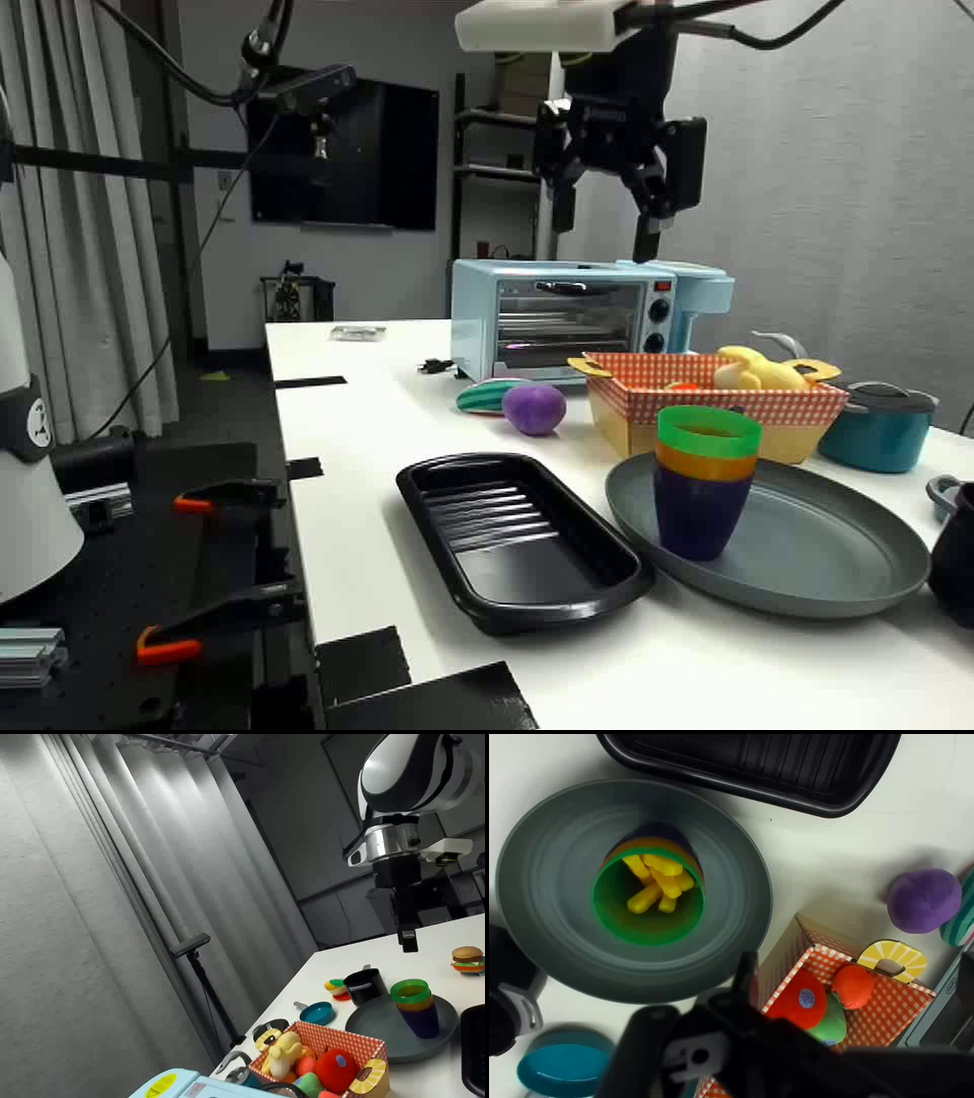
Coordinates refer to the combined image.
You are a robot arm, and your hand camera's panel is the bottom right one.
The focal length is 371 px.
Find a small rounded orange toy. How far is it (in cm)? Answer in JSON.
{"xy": [853, 986], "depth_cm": 46.3}
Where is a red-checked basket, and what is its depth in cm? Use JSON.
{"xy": [890, 1009], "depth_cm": 45.6}
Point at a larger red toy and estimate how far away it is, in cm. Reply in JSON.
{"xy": [799, 998], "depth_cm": 41.9}
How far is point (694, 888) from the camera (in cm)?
30.2
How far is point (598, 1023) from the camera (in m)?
0.473
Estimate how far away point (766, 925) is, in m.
0.402
